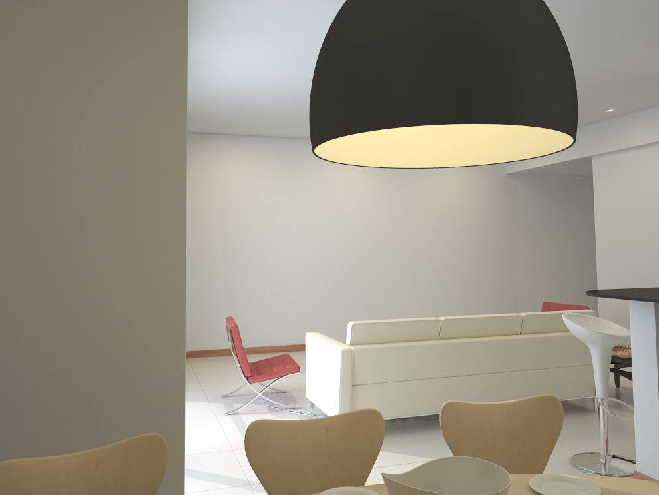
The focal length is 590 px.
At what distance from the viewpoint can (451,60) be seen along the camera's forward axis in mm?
1048

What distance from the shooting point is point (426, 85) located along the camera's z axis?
1054 millimetres

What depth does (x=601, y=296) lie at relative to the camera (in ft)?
11.2

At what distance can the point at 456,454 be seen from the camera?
2.27m

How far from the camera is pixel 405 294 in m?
9.40

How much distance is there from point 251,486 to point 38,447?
1673 millimetres

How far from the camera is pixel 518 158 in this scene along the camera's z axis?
1505mm

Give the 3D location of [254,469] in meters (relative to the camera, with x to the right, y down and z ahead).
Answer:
(-0.25, 0.74, 2.03)

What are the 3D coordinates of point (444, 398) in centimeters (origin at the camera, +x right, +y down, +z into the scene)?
(93, 122, 488)

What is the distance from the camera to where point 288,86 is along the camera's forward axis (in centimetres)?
606

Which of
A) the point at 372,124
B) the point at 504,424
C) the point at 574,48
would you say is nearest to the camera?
the point at 372,124

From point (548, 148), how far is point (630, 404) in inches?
203

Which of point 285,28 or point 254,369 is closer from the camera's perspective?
point 285,28

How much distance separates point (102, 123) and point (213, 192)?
5961 mm

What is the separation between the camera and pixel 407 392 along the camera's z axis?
4.76 m

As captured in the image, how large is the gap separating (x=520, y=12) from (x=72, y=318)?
217 centimetres

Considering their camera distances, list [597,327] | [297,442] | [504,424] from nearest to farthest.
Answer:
[297,442]
[504,424]
[597,327]

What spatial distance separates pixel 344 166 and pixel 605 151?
3.69 metres

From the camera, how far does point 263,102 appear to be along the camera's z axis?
674cm

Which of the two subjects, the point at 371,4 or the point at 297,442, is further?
the point at 297,442

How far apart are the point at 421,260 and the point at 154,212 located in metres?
7.24

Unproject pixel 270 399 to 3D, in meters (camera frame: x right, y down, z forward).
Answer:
(-0.59, 1.51, 5.97)

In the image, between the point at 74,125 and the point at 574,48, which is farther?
the point at 574,48
